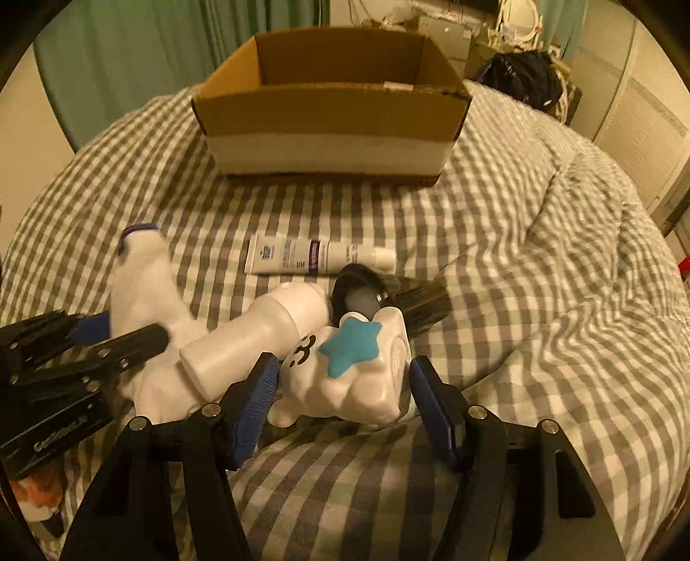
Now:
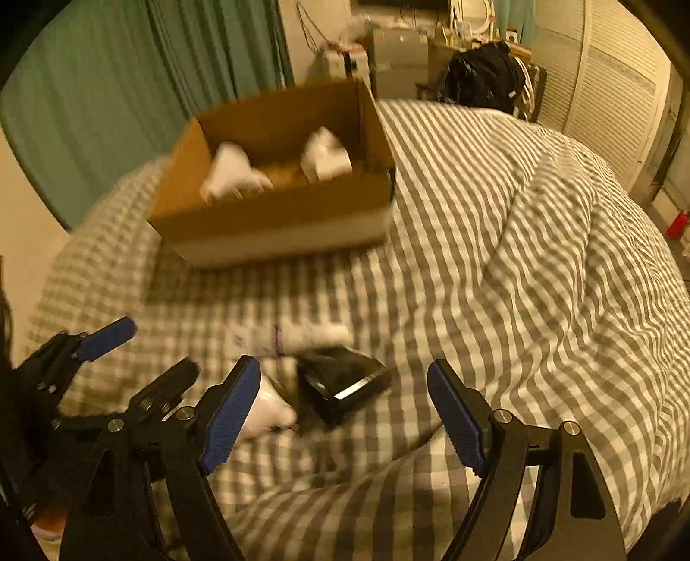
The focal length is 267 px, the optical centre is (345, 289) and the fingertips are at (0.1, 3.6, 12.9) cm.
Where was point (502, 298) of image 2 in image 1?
[550, 254]
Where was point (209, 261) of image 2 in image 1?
[246, 164]
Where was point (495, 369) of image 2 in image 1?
[547, 315]
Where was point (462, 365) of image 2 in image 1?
[518, 304]
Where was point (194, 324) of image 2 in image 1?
[214, 233]
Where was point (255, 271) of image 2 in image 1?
[294, 187]
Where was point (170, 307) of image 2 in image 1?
[187, 212]
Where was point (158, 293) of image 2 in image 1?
[175, 199]
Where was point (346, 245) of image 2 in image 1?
[399, 174]
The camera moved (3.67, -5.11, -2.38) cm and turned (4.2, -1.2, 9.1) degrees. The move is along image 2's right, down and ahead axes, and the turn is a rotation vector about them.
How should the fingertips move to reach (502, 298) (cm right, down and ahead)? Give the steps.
Match in image 1: (550, 254)
Lens distortion: too large to triangulate
Depth by eye ≈ 19.6 cm
Right of the camera ≈ 13.2 cm
Down from the camera ≈ 0.8 cm
Offset = (right, down, depth) - fingertips = (13.2, 0.8, 19.6) - (0.1, 3.6, 12.9) = (13.1, -2.8, 6.7) cm
Between the fingers? no
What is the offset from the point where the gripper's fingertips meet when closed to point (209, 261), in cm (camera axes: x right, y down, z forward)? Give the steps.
Match in image 1: (246, 164)
Lens distortion: too large to triangulate
Depth by eye ≈ 24.2 cm
Right of the camera ≈ -13.6 cm
Down from the camera ≈ -2.8 cm
Offset = (right, down, depth) - fingertips = (-13.6, -2.8, 24.2) - (0.1, 3.6, 12.9) = (-13.7, -6.4, 11.3) cm
Between the fingers? no
